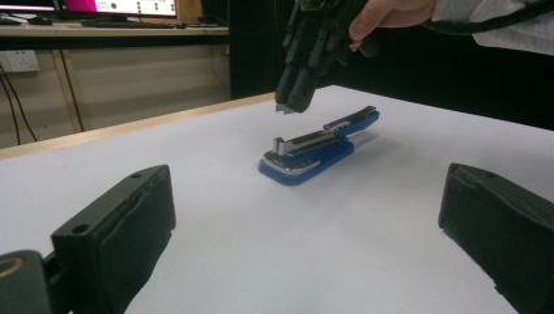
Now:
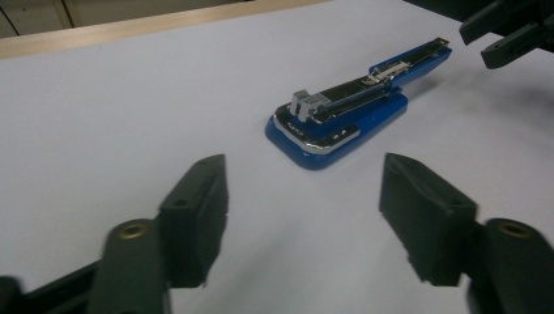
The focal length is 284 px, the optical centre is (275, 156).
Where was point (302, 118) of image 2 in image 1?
[281, 153]
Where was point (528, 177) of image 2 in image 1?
[438, 180]
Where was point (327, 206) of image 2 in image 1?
[302, 202]
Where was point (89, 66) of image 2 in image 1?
[135, 142]
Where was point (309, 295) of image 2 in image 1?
[293, 242]
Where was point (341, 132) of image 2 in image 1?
[307, 162]
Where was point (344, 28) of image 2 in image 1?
[309, 108]
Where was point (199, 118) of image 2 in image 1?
[213, 164]
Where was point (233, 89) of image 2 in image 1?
[234, 148]
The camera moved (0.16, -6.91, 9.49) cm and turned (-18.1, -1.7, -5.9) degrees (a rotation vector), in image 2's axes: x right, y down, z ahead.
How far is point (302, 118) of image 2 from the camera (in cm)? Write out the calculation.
Same point in image 1: (281, 153)
Lens distortion: small
Without the rotation = (281, 153) rotated by (18.1, 1.7, 5.9) degrees = (295, 61)
Disparity in y = 61 - 118 = -57 px
Pixels from centre = 61 - 156 = -95 px
Depth = (focal length × move down - pixels from centre × move ahead) / disparity = (284 × (-6.91) - (-95) × 9.49) / (-57) = (-1962.44 - (-901.55)) / (-57) = -1060.89 / (-57) = 18.6 cm
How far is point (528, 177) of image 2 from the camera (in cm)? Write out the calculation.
Same point in image 1: (438, 180)
Lens distortion: small
Without the rotation = (438, 180) rotated by (18.1, 1.7, 5.9) degrees = (453, 107)
Disparity in x = 453 - 528 = -75 px
Pixels from centre = 453 - 275 = 178 px
Depth = (focal length × move right - pixels from centre × move ahead) / disparity = (284 × 0.16 - 178 × 9.49) / (-75) = (45.44 - 1689.22) / (-75) = -1643.78 / (-75) = 21.9 cm
